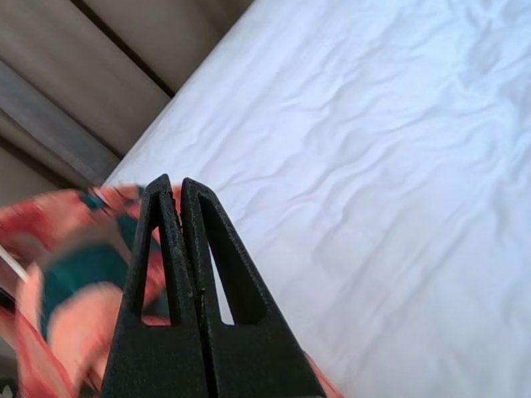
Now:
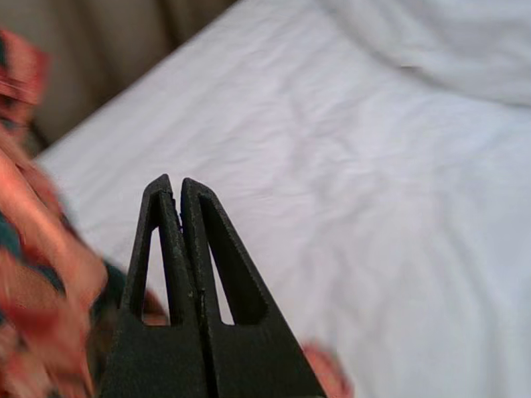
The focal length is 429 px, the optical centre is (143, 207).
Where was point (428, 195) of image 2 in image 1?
out of view
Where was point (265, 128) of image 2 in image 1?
[411, 28]
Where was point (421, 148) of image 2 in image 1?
out of view
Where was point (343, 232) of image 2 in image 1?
out of view
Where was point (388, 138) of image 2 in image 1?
out of view
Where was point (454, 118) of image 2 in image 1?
out of view
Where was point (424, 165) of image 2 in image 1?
out of view
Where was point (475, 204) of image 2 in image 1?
out of view
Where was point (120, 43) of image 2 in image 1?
out of view
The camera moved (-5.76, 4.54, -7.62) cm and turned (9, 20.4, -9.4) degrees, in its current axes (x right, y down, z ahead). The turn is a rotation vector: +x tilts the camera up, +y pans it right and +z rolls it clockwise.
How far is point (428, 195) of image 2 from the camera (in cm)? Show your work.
Match in image 1: out of view, so can't triangulate
Depth: about 60.6 cm
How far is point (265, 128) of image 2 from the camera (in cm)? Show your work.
Match in image 1: (411, 28)
Lens distortion: too large to triangulate
Depth: about 79.4 cm
